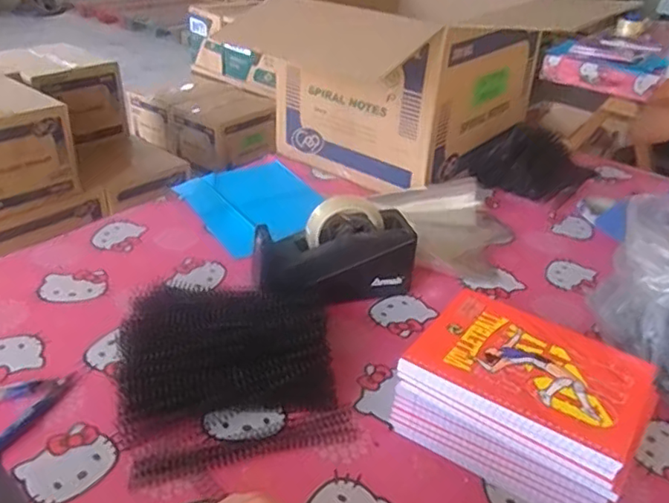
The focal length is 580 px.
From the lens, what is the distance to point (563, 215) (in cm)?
100.5

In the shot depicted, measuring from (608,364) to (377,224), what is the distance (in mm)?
322

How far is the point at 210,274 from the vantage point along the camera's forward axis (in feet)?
2.60

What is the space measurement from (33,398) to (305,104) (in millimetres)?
689

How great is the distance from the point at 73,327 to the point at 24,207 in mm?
1409

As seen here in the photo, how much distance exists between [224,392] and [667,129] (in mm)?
1083

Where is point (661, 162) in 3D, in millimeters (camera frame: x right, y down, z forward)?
(1190, -324, 2128)

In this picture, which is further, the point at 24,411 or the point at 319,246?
the point at 319,246

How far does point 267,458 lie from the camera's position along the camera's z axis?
0.54 meters

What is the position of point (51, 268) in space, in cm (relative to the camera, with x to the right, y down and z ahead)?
(-38.2, 2.3, 78.9)

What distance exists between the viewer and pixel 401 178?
1014mm

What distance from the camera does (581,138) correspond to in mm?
2287

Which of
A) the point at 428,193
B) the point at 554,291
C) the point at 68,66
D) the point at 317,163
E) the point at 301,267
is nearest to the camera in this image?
the point at 301,267

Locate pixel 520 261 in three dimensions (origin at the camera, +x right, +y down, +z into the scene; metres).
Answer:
(0.279, 0.015, 0.875)

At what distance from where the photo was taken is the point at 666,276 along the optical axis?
58.5 centimetres

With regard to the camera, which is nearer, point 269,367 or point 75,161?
point 269,367

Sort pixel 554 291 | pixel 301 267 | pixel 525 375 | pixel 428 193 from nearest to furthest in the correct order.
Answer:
pixel 525 375
pixel 301 267
pixel 554 291
pixel 428 193

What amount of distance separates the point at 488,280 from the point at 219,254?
0.39 metres

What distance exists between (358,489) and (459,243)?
0.54 meters

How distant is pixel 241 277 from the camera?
79.4 cm

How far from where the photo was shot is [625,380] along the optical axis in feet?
1.75

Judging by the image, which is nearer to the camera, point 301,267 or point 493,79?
point 301,267

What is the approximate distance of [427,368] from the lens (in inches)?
21.05
